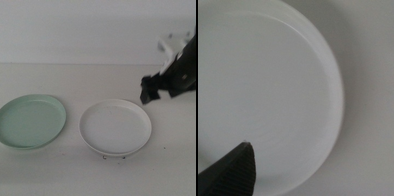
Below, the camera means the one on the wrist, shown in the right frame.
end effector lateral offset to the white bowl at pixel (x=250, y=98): 7 centimeters left
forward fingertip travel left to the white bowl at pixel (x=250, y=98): 12 centimeters
